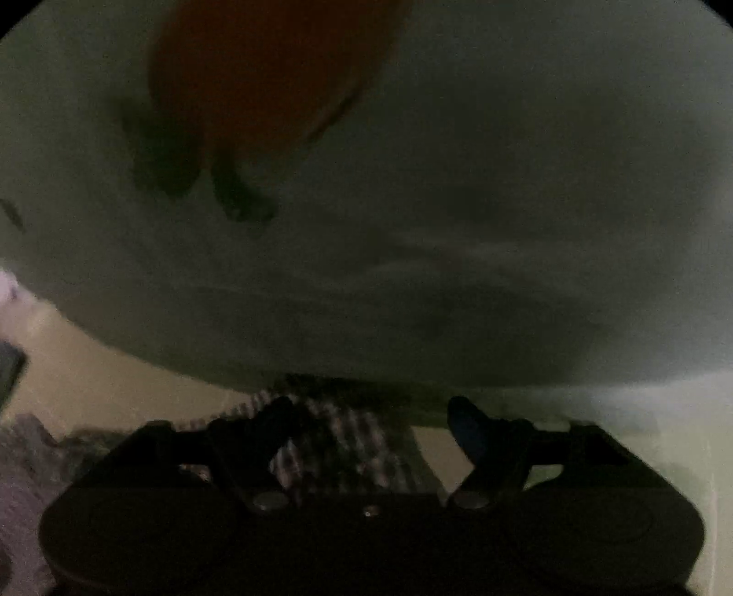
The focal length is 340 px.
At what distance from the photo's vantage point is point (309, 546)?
1.76 inches

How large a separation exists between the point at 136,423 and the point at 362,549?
0.763ft

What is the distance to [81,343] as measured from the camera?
0.915ft

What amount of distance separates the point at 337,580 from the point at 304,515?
16 millimetres

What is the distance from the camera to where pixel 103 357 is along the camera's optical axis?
0.838ft

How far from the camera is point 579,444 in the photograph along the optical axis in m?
0.074

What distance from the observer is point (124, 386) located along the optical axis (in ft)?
0.746

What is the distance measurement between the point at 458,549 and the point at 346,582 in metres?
0.018

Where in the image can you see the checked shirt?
(339, 436)

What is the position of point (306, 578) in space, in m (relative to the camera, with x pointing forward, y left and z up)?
(0.038, 0.008, -0.037)

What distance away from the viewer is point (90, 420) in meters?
0.207

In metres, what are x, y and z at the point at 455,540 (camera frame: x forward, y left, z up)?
(0.045, -0.015, -0.036)

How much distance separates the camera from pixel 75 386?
0.236m

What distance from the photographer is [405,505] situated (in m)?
0.055
